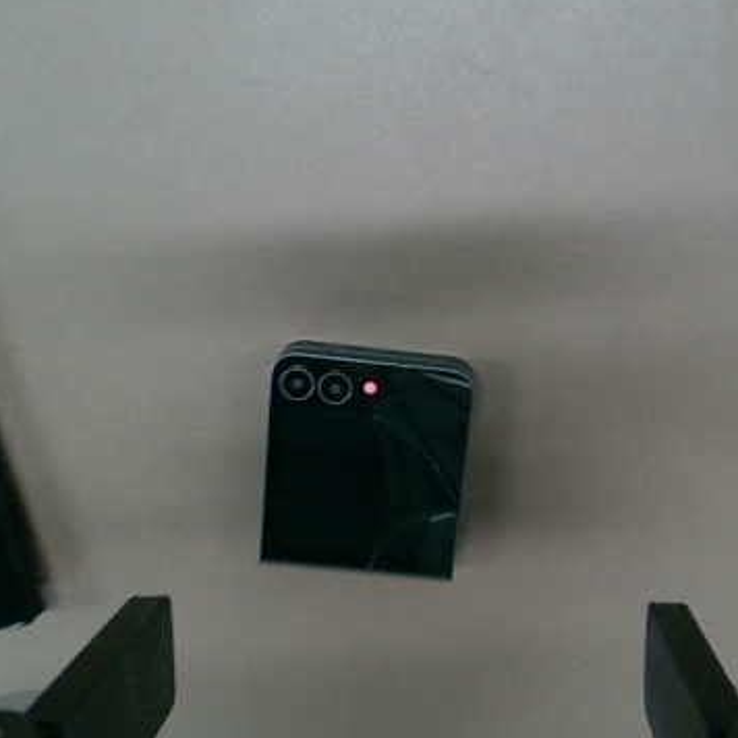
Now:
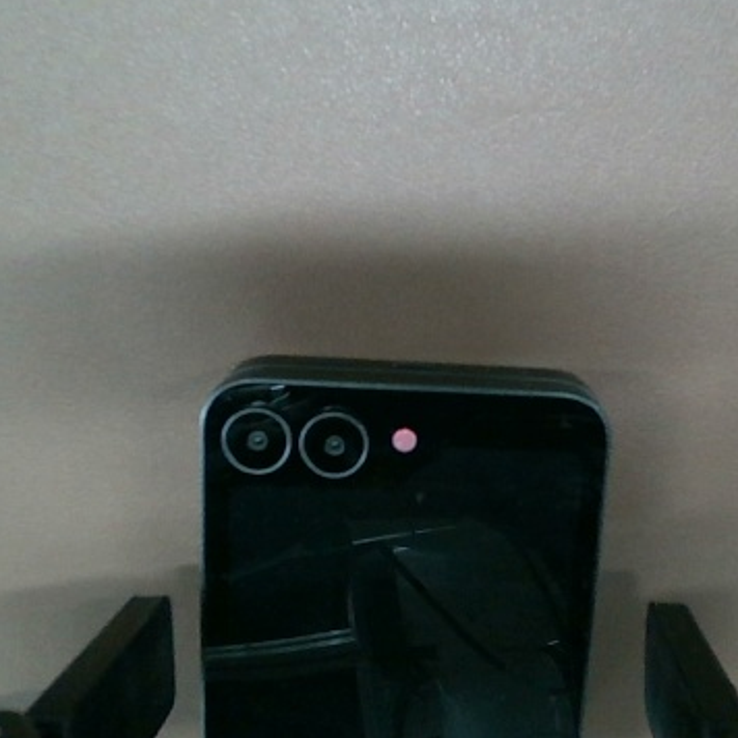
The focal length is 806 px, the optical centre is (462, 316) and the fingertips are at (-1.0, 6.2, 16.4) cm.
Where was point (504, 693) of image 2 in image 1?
[416, 519]
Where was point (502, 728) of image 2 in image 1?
[411, 540]
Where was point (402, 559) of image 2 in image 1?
[365, 446]
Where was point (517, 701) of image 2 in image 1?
[422, 524]
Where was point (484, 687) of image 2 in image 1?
[405, 516]
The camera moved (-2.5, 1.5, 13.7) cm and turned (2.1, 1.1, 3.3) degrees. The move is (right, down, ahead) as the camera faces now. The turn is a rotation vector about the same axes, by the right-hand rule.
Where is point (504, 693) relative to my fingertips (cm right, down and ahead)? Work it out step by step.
Same point in image 1: (416, 519)
Lens distortion: small
Without the rotation = (416, 519) rotated by (-2.1, -1.1, -3.3) degrees = (413, 554)
Parallax in y = 554 - 693 = -139 px
Pixels from centre = 554 - 316 = 238 px
Depth = (focal length · move down - pixels from centre · move ahead) / parallax = (806 · 1.5 - 238 · 13.7) / (-139) = (1209 - 3260.6) / (-139) = -2051.6 / (-139) = 14.8 cm
Right of the camera = (x - centre x) · depth / focal length = (504 - 462) · 14.8 / 806 = 0.8 cm
Down from the camera = (y - centre y) · depth / focal length = (693 - 316) · 14.8 / 806 = 6.9 cm
Offset = (right, down, depth) - fingertips = (0.8, 6.9, 14.8) - (-1.0, 6.2, 16.4) = (1.8, 0.7, -1.6) cm
Would the fingertips close on that exact spot? yes
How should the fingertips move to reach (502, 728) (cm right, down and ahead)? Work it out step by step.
Same point in image 1: (411, 540)
Lens distortion: small
Without the rotation = (411, 540) rotated by (-2.1, -1.1, -3.3) degrees = (409, 576)
Parallax in y = 576 - 728 = -152 px
Pixels from centre = 576 - 316 = 260 px
Depth = (focal length · move down - pixels from centre · move ahead) / parallax = (806 · 1.5 - 260 · 13.7) / (-152) = (1209 - 3562) / (-152) = -2353 / (-152) = 15.5 cm
Right of the camera = (x - centre x) · depth / focal length = (502 - 462) · 15.5 / 806 = 0.8 cm
Down from the camera = (y - centre y) · depth / focal length = (728 - 316) · 15.5 / 806 = 7.9 cm
Offset = (right, down, depth) - fingertips = (0.8, 7.9, 15.5) - (-1.0, 6.2, 16.4) = (1.8, 1.7, -0.9) cm
Would the fingertips close on that exact spot? maybe
